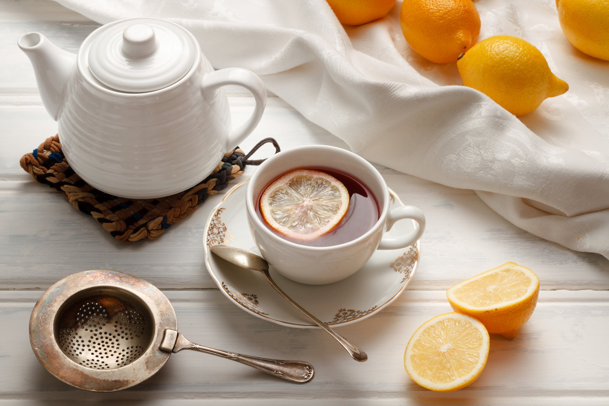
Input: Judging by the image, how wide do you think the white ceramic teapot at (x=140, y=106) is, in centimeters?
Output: 16.1 centimeters
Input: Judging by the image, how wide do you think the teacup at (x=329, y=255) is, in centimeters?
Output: 8.9 centimeters
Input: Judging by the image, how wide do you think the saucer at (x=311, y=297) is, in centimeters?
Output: 13.2 centimeters
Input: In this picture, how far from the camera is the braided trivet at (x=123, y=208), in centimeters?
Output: 56.8 centimeters
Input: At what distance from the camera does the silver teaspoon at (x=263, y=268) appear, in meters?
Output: 0.513 meters
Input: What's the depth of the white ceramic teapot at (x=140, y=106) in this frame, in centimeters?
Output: 49.7 centimeters
